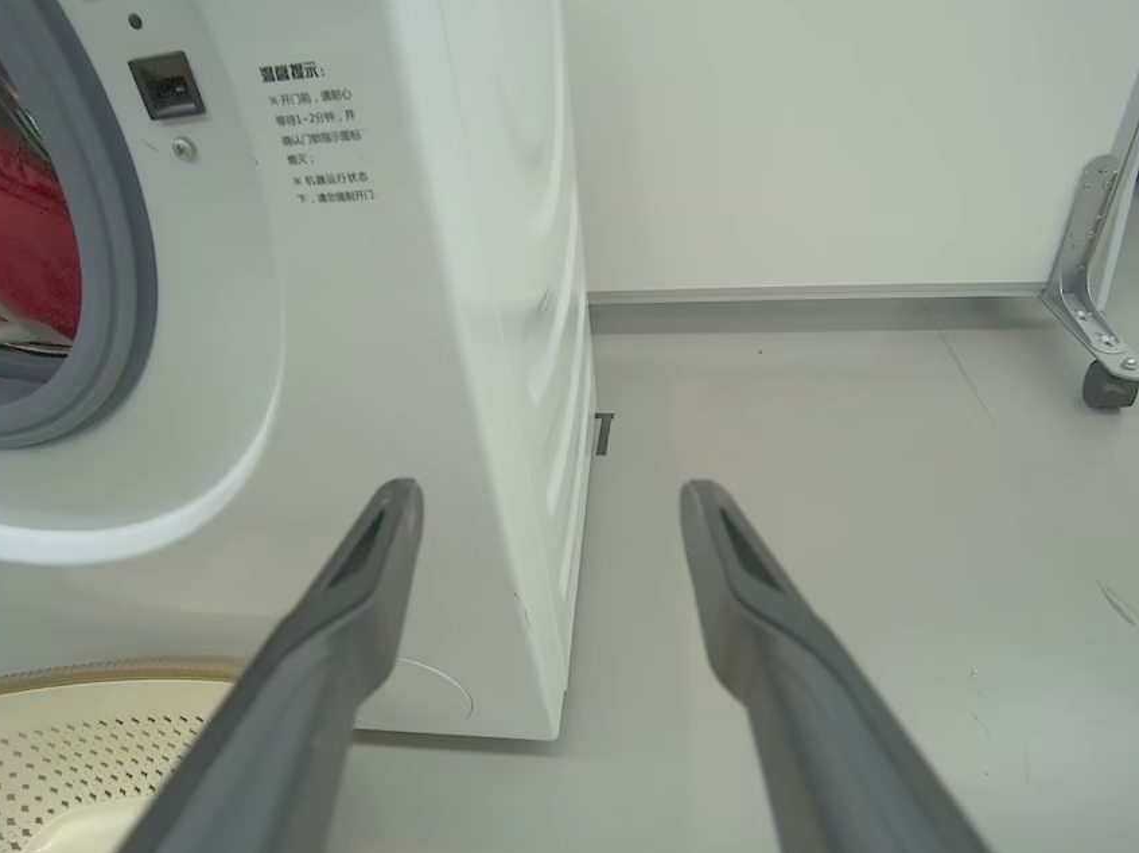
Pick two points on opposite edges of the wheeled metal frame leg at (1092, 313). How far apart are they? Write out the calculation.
True size ≈ 24.4 cm
Opposite edges: (1075, 190), (1105, 408)
Apparent size = sqrt((1105 - 1075)^2 + (408 - 190)^2) = 220 px
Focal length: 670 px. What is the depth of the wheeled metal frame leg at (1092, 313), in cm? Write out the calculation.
Distance from the camera = focal length * true size / apparent size = 670 * 24.4 / 220 = 74.3 cm
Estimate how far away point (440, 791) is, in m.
0.50
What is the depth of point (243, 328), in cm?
29.5
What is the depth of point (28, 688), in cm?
44.4
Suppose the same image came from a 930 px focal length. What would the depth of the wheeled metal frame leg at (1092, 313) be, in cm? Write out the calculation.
Distance from the camera = focal length * true size / apparent size = 930 * 24.4 / 220 = 103.1 cm
